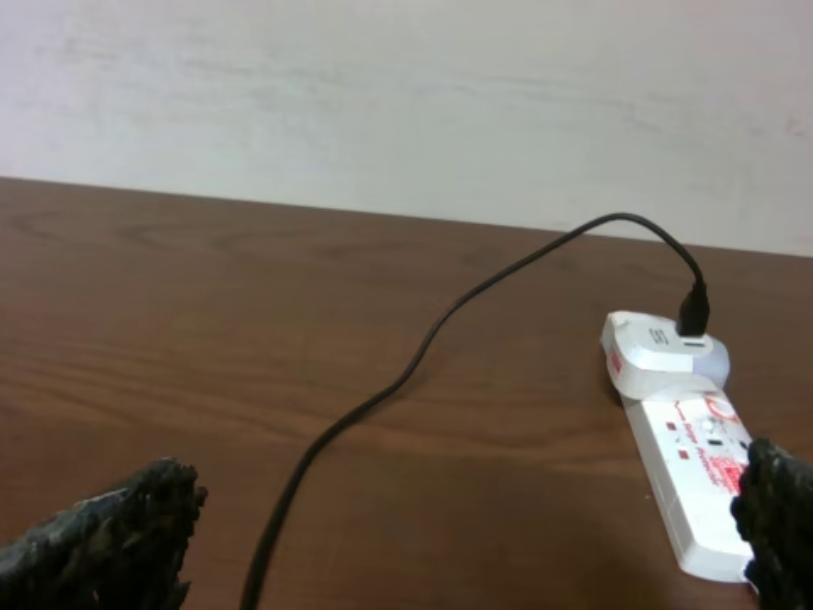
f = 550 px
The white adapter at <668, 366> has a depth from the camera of 327 mm.
